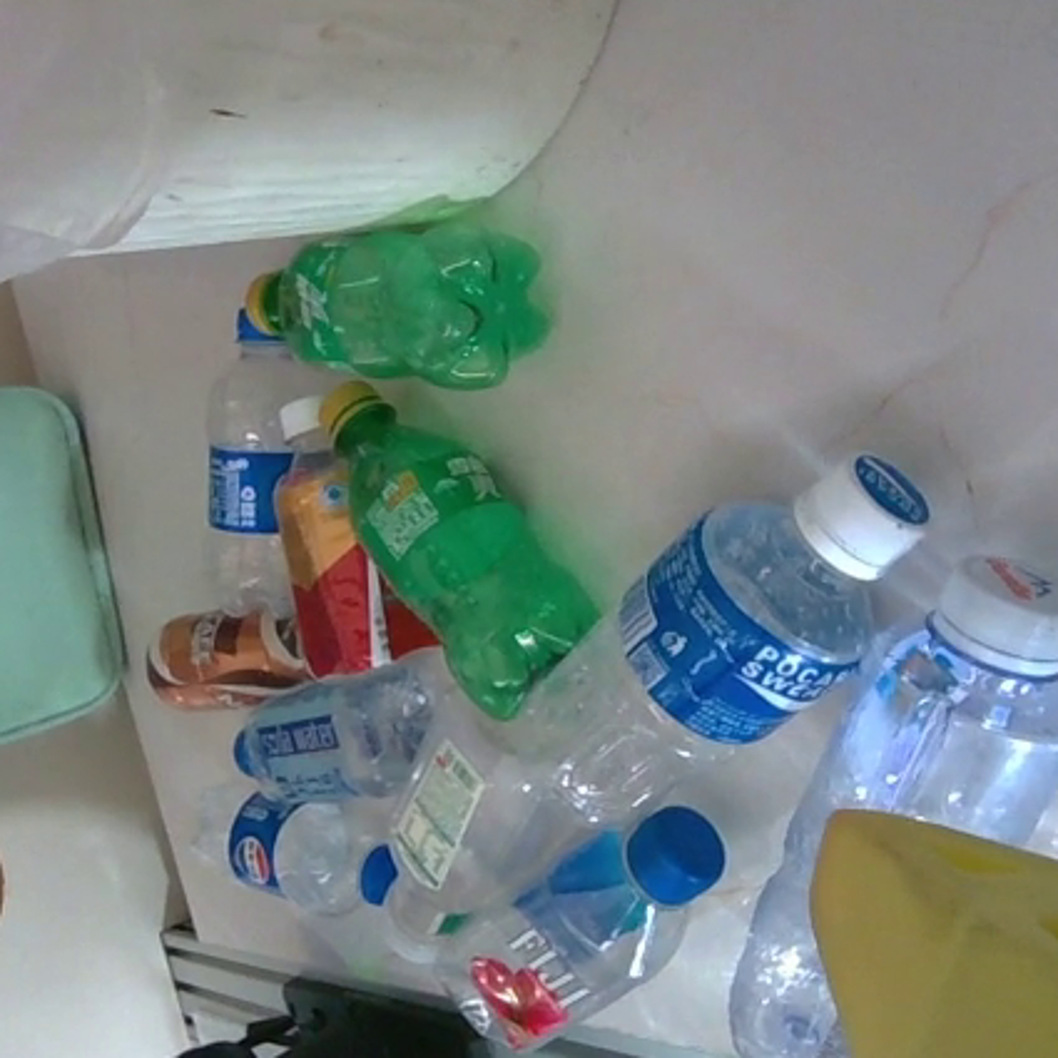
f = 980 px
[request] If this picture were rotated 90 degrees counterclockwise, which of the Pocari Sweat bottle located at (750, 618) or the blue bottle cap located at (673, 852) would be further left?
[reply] the Pocari Sweat bottle
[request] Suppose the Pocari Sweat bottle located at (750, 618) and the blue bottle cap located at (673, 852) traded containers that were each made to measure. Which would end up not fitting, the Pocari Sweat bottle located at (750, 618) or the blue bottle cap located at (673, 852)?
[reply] the Pocari Sweat bottle
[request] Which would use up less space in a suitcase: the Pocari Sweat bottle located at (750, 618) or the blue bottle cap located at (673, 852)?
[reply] the blue bottle cap
